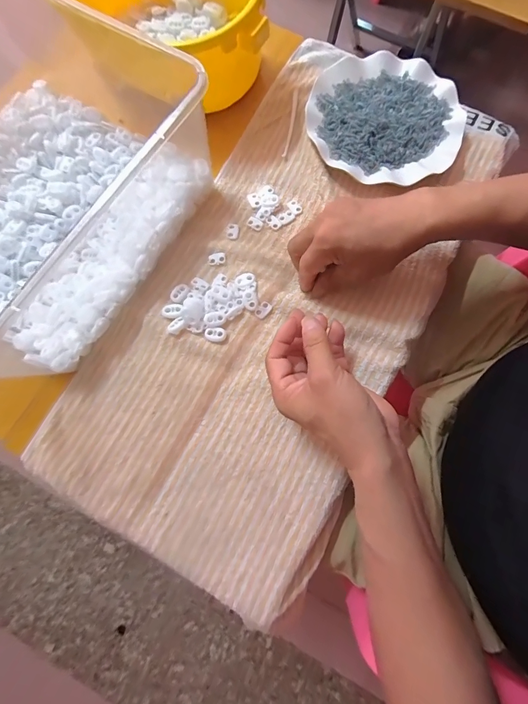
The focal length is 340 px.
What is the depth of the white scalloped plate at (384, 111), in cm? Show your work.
Edge pixels: (305, 119), (465, 119)
Real size ≈ 19.4 cm
Size in the image = 465 − 305 = 160 px
Depth = focal length × real size ÷ size in the image = 340 × 19.4 ÷ 160 = 41.2 cm
